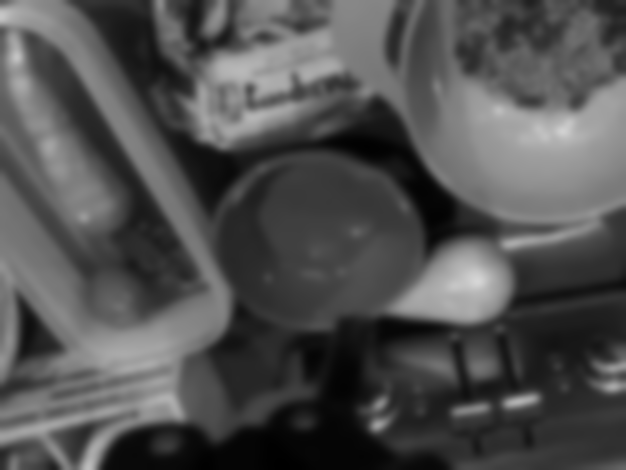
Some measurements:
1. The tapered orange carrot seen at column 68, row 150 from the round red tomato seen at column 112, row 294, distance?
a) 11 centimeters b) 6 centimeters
a)
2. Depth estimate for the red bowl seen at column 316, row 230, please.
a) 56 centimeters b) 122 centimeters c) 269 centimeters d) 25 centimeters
a)
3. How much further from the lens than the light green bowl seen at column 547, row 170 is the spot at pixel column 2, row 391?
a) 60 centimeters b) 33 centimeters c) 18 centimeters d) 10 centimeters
d)
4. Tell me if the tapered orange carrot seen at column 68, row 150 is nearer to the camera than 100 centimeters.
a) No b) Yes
b)
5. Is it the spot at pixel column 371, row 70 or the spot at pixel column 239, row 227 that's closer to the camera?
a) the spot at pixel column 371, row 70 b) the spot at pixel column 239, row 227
a)
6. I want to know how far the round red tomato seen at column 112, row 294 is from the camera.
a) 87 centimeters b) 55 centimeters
b)
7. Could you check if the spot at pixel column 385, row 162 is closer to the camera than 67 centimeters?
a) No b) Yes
b)
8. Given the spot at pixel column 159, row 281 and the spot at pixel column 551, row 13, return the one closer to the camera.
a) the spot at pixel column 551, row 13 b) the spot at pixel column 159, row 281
a)
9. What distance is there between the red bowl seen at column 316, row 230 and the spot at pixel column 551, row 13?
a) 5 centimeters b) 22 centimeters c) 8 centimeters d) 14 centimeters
b)
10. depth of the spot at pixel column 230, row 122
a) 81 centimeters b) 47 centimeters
b)
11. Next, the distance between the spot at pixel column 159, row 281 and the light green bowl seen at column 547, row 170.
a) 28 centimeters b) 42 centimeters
a)
